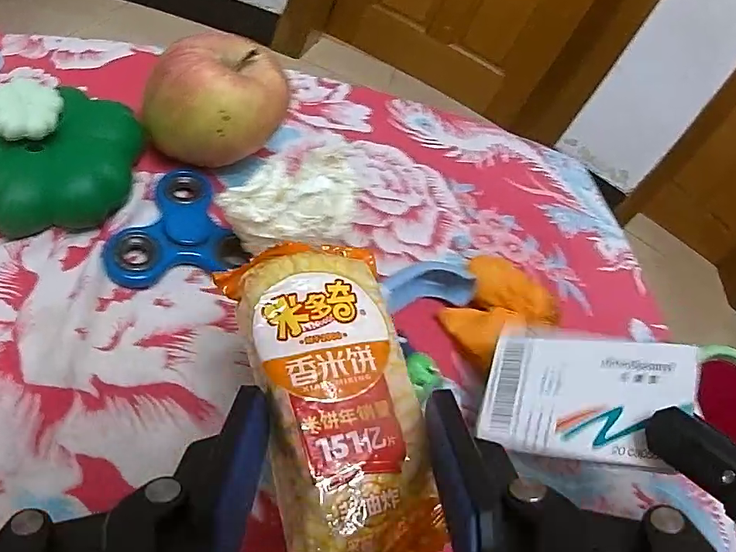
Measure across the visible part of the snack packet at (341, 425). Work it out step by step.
Real span ~ 3.7 cm
Edge pixels: (274, 440), (420, 408)
Span in pixels = sqrt((420 - 274)**2 + (440 - 408)**2) = 149 px
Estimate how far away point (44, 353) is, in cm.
15.2
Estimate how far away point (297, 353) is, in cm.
11.5
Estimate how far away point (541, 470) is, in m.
0.197
